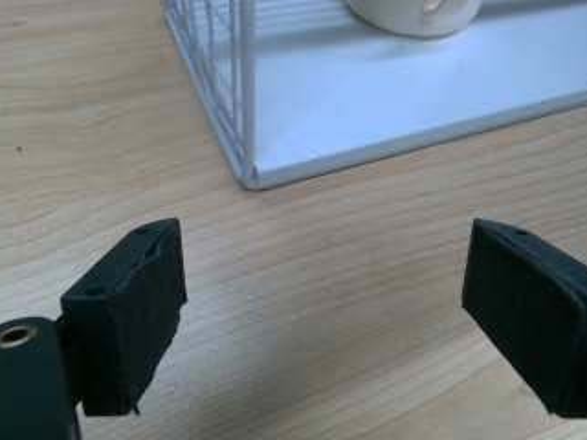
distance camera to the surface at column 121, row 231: 6.3 inches
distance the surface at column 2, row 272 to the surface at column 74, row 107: 3.7 inches
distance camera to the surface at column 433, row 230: 6.9 inches
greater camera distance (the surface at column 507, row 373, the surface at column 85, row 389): The surface at column 507, row 373
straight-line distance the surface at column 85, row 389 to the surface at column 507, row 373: 5.3 inches
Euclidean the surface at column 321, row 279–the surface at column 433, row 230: 2.2 inches
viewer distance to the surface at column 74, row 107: 7.8 inches
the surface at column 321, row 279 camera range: 6.1 inches
